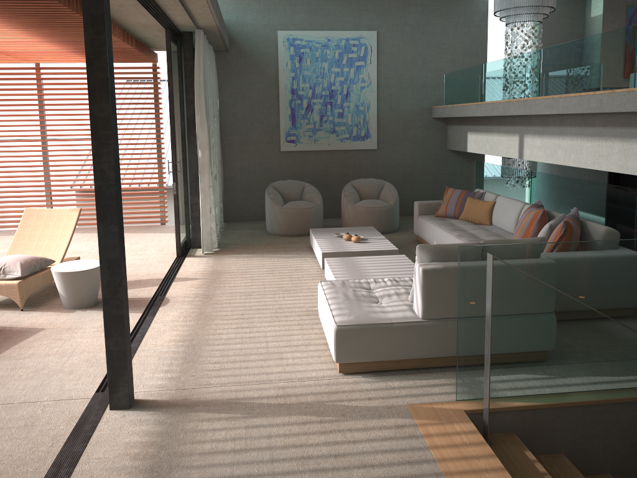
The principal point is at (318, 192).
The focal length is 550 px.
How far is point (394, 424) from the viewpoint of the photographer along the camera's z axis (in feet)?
10.4

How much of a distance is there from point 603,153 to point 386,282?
2.71m

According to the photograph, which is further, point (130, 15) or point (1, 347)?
point (130, 15)

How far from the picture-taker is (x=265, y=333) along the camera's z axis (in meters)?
4.56

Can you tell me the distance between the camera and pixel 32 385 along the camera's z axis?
3746 millimetres

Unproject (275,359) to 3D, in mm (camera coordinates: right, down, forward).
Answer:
(-314, 1228, 4053)

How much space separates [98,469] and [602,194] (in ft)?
19.1

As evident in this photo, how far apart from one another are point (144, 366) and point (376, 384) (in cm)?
167

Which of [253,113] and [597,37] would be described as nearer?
[597,37]

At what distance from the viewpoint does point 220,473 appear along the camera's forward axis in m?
2.74

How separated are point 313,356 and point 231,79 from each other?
6359 millimetres

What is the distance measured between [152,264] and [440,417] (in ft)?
15.4

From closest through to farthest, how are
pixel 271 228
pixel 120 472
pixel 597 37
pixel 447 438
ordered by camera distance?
pixel 120 472 → pixel 447 438 → pixel 597 37 → pixel 271 228

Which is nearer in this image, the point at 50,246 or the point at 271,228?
the point at 50,246

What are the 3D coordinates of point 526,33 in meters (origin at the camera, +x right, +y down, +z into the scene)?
(3.49, -2.68, 9.23)

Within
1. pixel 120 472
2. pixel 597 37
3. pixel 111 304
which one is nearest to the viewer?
pixel 120 472

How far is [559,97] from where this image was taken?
18.8 feet

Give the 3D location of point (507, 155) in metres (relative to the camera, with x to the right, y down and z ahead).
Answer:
(2.61, -0.52, 7.58)

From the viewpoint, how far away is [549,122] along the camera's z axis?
6.48 m

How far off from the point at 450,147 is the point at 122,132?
891 cm

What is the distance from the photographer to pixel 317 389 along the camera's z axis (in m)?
3.58

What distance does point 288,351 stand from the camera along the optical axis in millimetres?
4178

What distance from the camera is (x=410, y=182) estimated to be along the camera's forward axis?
1001cm
